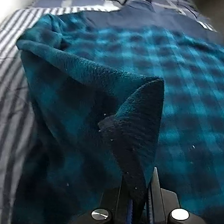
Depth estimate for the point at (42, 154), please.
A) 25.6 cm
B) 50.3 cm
A
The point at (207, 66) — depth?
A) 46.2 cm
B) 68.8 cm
A
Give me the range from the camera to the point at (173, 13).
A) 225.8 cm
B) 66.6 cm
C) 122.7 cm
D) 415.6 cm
B
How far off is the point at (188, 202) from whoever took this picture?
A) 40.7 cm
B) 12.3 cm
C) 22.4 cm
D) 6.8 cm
C
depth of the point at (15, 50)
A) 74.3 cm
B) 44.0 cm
B
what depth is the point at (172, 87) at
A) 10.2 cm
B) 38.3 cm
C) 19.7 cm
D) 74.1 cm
B
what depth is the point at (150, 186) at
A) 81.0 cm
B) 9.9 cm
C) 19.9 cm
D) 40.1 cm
B
